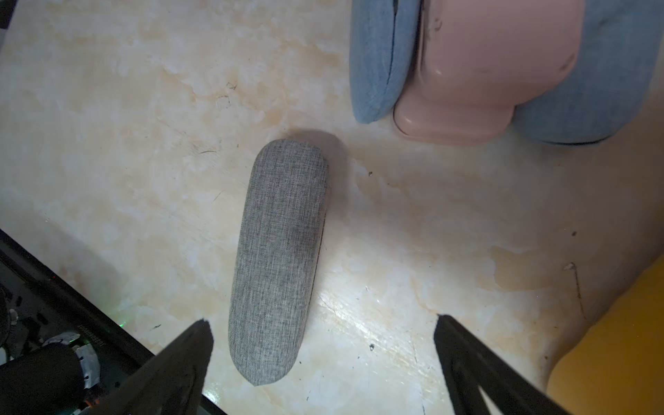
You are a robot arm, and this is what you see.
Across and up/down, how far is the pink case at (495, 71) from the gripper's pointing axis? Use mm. 83 to the right, then 90 up
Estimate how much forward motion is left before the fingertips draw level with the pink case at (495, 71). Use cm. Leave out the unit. 6.8
